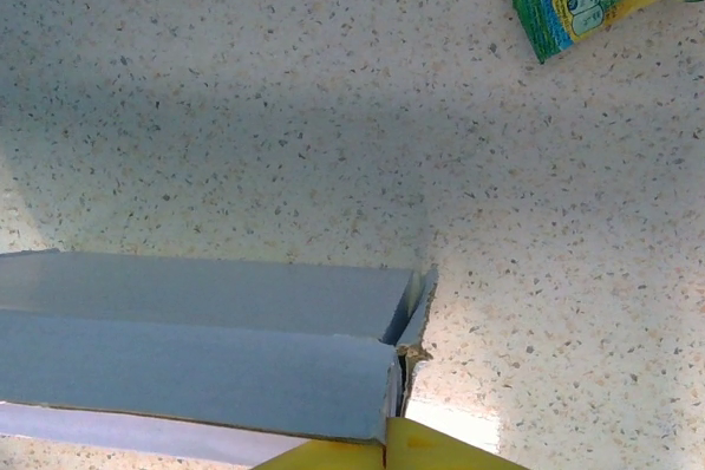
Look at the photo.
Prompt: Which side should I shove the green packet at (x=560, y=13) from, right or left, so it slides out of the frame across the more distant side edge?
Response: right

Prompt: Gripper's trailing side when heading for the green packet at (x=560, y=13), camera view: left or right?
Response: left

